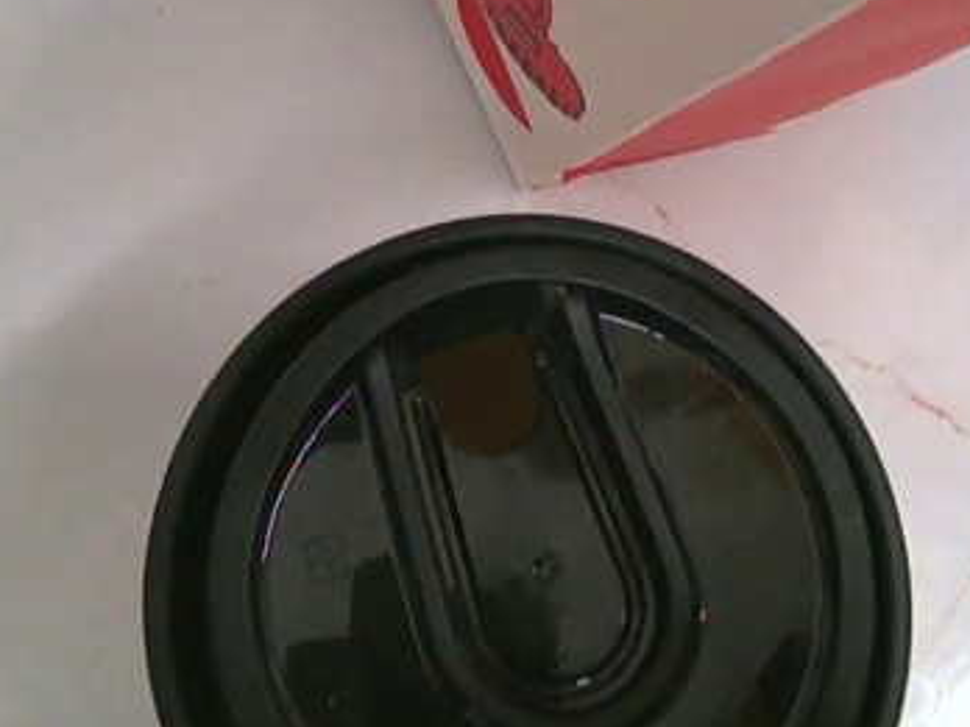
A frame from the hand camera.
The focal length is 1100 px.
Q: Robot, how far forward along the gripper's axis is the takeout coffee near (528,575) from your fingertips? I need it in centimeters. No need to be exact.
A: about 2 cm
